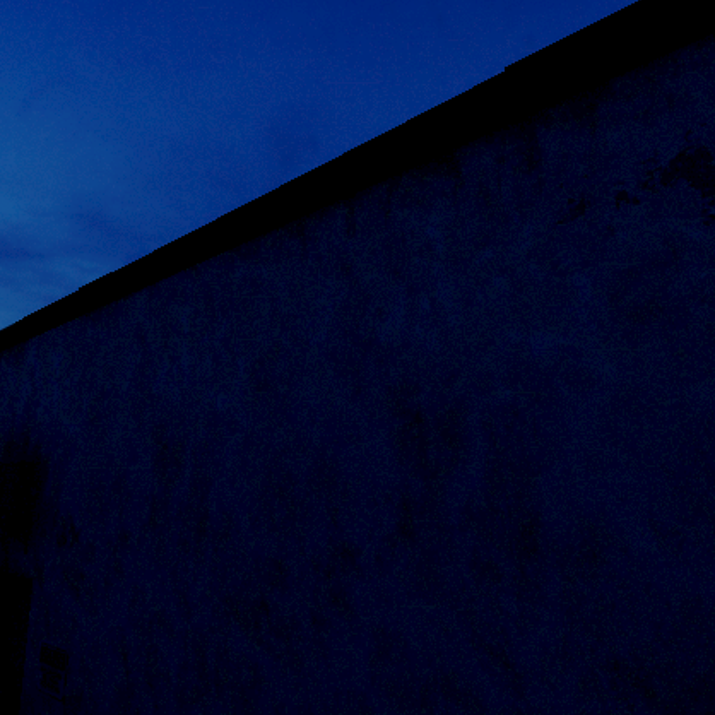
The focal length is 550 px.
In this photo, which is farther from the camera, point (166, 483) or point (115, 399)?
point (115, 399)

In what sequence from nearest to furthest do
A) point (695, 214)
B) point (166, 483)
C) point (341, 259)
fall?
point (695, 214)
point (341, 259)
point (166, 483)

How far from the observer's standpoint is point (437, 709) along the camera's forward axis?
2.80 meters

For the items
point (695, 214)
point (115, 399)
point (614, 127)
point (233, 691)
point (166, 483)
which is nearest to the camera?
point (695, 214)

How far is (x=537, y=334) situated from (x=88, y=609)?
4639mm

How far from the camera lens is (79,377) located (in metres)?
5.83

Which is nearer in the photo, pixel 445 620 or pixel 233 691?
pixel 445 620

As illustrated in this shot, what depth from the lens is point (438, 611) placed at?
9.30 feet

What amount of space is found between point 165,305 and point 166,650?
2.64 meters

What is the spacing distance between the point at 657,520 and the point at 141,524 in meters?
3.91

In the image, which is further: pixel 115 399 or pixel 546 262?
pixel 115 399

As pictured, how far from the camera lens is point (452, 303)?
2910 mm

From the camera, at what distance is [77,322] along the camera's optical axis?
6.03 meters

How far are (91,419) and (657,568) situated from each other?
5.01m

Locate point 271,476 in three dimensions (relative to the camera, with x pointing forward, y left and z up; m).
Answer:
(3.73, 0.56, -0.75)

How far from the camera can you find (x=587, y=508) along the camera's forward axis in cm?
239

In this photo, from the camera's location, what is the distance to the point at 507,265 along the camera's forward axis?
8.89ft

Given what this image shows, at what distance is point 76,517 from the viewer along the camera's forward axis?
548cm

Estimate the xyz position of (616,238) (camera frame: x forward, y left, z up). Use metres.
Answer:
(2.36, -1.16, 0.54)

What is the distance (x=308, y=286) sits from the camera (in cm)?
367

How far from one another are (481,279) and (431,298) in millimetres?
315

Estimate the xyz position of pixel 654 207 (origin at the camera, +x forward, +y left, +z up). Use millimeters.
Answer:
(2267, -1288, 654)

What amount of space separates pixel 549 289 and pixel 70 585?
16.7 ft
